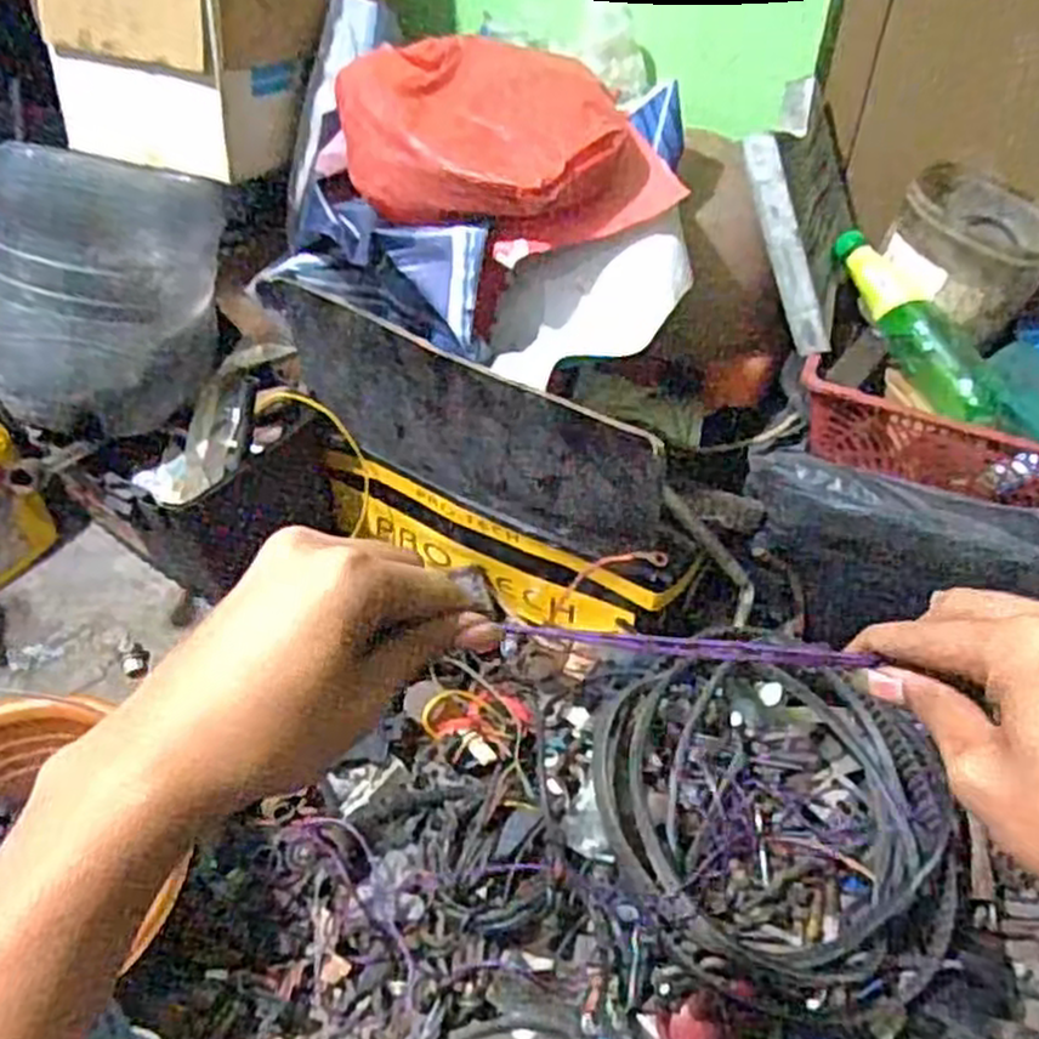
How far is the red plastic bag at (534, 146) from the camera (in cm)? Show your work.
Opposite edges: (353, 185), (687, 187)
Actual size ≈ 27.6 cm
Size in the image = √((687 − 353)² + (187 − 185)²) = 334 px
Focal length ≈ 940 px
Depth = focal length × actual size ÷ size in the image = 940 × 27.6 ÷ 334 = 77.7 cm
